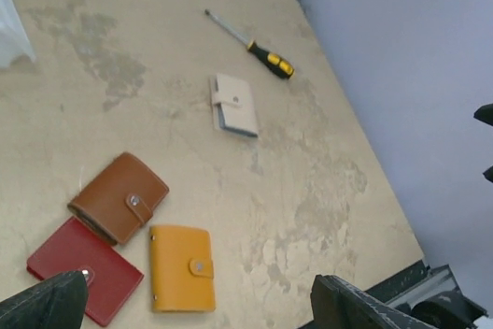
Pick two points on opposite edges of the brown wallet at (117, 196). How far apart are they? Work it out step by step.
Actual span ≈ 7.8 cm
Edges: (97, 177), (144, 223)
Span in the image = √((144 − 97)² + (223 − 177)²) = 66 px
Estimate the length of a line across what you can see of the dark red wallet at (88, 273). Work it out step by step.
Actual span ≈ 10.4 cm
Edges: (46, 240), (124, 302)
Span in the image = √((124 − 46)² + (302 − 240)²) = 100 px
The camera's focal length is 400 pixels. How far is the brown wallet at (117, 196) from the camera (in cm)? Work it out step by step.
Distance = focal length × actual span / span in the image = 400 × 7.8 / 66 = 47.3 cm
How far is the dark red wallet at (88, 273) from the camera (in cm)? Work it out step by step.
Distance = focal length × actual span / span in the image = 400 × 10.4 / 100 = 41.6 cm
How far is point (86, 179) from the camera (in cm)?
48.5
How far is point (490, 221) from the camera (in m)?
0.762
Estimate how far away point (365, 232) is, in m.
0.743
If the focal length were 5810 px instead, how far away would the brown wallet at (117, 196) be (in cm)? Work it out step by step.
Distance = focal length × actual span / span in the image = 5810 × 7.8 / 66 = 686.6 cm
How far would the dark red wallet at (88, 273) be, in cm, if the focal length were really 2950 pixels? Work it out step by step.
Distance = focal length × actual span / span in the image = 2950 × 10.4 / 100 = 306.8 cm
